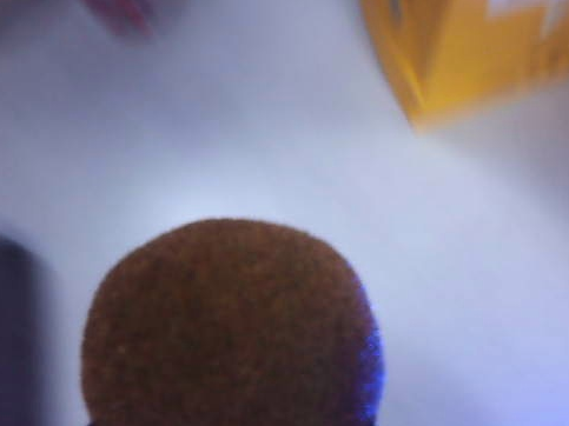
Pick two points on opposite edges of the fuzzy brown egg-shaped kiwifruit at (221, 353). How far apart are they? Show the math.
True span ≈ 4.3 cm
Edge pixels: (83, 353), (379, 353)
Span in the image = 379 - 83 = 296 px
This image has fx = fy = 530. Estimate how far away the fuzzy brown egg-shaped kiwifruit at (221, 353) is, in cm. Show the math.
Distance = focal length · true span / span in the image = 530 · 4.3 / 296 = 7.7 cm
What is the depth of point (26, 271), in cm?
31.7
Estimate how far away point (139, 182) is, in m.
0.325
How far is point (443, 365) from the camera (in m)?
0.281
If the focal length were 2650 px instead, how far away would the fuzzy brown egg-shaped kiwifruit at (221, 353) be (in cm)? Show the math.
Distance = focal length · true span / span in the image = 2650 · 4.3 / 296 = 38.5 cm
